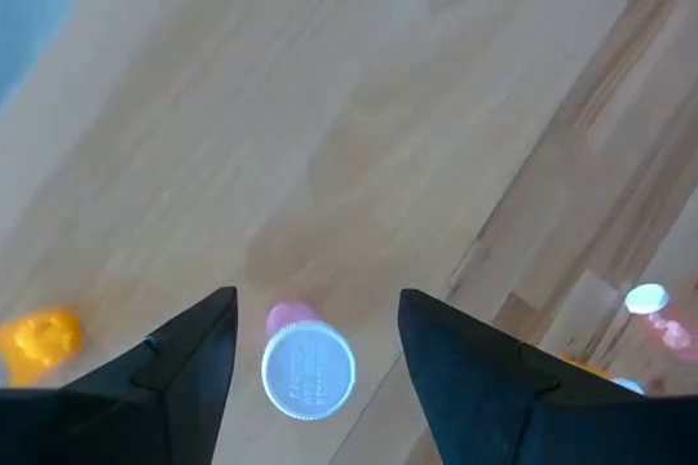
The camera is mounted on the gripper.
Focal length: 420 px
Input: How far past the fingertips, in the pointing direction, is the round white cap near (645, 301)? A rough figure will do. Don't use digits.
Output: Eight inches
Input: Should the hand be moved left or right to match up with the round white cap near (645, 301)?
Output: Right
